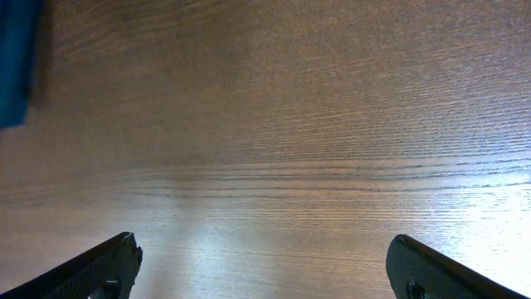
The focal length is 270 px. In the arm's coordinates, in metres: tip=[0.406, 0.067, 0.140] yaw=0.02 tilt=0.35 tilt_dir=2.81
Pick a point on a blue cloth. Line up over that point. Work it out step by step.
Blue cloth: pixel (13, 75)
Spot straight below the gripper: (321, 139)
Gap right in the image: about -0.355 m
Gap up in the image: about 0.047 m
Image right, in the arm's axes = (cos(yaw), sin(yaw)) = (cos(0.02), sin(0.02)) = (1.000, 0.020)
Image up, in the arm's axes = (-sin(yaw), cos(yaw)) = (-0.020, 1.000)
Move = gap right * image right + gap up * image up = -0.355 * (1.000, 0.020) + 0.047 * (-0.020, 1.000) = (-0.356, 0.040) m
New position = tip + move = (0.406, 0.067) + (-0.356, 0.040) = (0.050, 0.107) m
Distance to move = sqrt((-0.356)^2 + 0.040^2) = 0.358 m
Lined up to begin with (within 0.02 m)? 0.358 >= 0.02, so no
